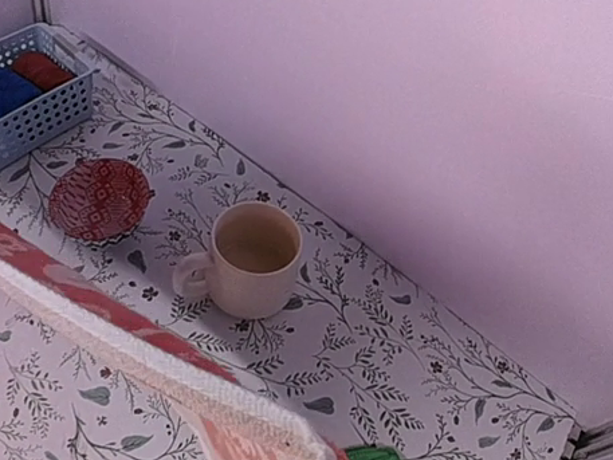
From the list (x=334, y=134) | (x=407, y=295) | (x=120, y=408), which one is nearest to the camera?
(x=120, y=408)

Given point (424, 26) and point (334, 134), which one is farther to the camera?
point (334, 134)

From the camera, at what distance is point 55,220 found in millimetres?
447

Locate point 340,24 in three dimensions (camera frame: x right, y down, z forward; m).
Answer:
(0.031, -0.199, 0.414)

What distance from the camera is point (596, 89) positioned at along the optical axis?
0.292 meters

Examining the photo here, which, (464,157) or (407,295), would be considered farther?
(407,295)

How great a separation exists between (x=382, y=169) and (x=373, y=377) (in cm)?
22.3

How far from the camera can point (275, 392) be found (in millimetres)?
437

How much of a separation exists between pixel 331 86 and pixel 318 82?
0.018m

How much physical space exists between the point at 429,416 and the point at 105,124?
579 millimetres

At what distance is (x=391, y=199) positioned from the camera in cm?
50.1

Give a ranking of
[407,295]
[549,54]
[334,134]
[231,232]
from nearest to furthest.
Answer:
[549,54]
[231,232]
[334,134]
[407,295]

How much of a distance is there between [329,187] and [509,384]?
0.326 m

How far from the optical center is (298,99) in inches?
19.84

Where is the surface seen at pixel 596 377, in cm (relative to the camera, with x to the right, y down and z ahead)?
(33.5, 16.7, 43.5)

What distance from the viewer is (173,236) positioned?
523 millimetres

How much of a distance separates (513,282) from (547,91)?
214 millimetres

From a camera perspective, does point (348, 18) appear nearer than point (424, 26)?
No

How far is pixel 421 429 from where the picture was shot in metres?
0.439

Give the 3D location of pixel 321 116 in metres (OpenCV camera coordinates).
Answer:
(0.016, -0.127, 0.498)

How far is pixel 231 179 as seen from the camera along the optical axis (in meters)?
0.595

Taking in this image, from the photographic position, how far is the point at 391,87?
420 mm

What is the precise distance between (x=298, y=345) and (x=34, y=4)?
83.7cm
